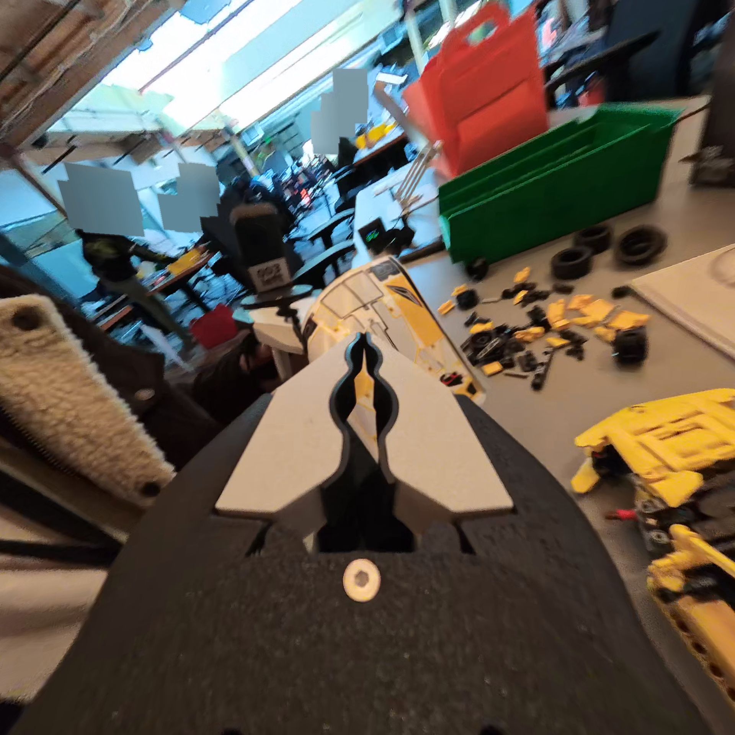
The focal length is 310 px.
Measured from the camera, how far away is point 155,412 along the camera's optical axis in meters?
0.301

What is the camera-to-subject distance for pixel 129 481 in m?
0.232

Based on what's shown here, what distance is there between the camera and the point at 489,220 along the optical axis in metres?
0.454

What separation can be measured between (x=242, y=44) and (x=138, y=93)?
190.1 centimetres

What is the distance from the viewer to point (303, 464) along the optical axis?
7.4 centimetres

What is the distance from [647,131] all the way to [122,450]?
645 millimetres

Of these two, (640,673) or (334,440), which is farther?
(334,440)

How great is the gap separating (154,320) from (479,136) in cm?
363.1

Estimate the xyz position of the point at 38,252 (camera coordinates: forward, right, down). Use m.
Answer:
(4.645, -4.956, -1.738)

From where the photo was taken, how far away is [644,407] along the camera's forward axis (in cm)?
21.6

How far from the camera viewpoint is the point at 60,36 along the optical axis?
3.664 metres

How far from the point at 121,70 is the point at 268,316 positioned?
6.839 meters

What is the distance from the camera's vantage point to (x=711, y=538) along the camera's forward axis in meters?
0.147

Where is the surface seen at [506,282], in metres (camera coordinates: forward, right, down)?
(0.452, 0.204, -0.124)

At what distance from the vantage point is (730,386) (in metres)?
0.228

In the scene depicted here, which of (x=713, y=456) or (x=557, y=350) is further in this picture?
(x=557, y=350)

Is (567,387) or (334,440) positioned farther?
(567,387)
